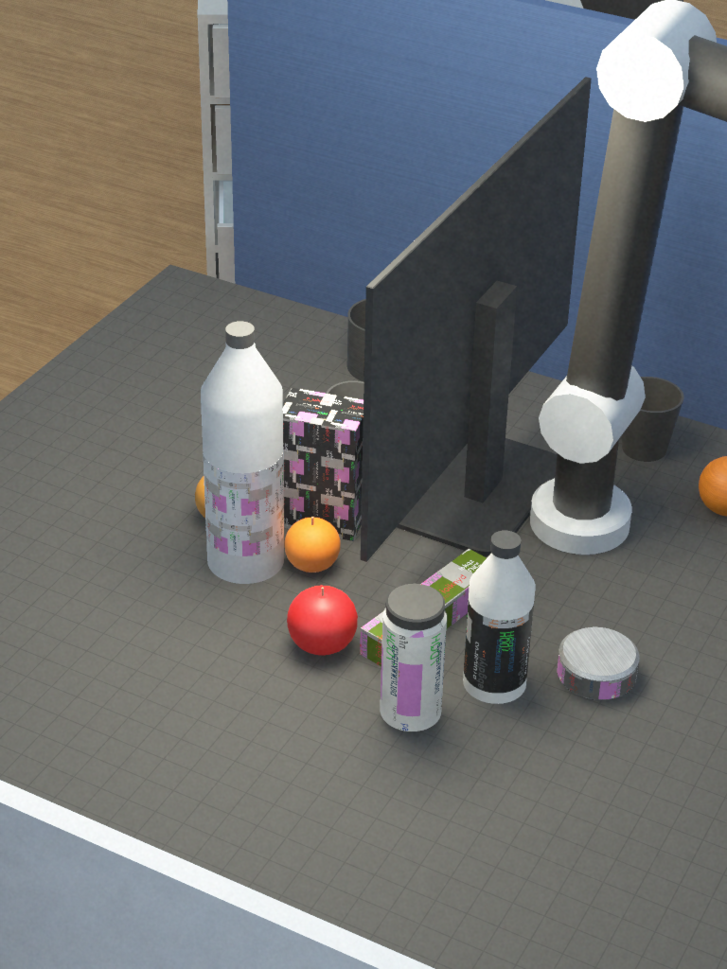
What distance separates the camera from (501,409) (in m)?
2.193

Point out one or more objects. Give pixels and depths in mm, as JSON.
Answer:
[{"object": "monitor", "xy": [470, 344], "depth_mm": 2114}, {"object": "bottle", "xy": [499, 624], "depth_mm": 1908}]

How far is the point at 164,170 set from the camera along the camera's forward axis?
438.3 cm

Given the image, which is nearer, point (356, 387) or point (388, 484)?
point (388, 484)

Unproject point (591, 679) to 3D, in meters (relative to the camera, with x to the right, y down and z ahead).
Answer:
(0.237, 0.204, 1.961)

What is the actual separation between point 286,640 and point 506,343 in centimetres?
42.3

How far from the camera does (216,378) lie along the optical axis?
1.991m

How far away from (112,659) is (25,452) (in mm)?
403

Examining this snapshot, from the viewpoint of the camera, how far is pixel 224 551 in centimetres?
210.2

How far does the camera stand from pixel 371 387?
1890 mm

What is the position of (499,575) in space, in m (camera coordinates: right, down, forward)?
(0.136, 0.092, 1.890)

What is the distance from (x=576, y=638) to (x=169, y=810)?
1.555 feet

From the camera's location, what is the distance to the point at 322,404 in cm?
213.4

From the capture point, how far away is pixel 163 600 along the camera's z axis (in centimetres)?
209.9

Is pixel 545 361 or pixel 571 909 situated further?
pixel 545 361

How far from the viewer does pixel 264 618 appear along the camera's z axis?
2077 mm

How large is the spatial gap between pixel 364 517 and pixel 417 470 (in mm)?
120

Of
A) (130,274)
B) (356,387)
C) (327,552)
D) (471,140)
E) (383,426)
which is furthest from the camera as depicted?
(130,274)
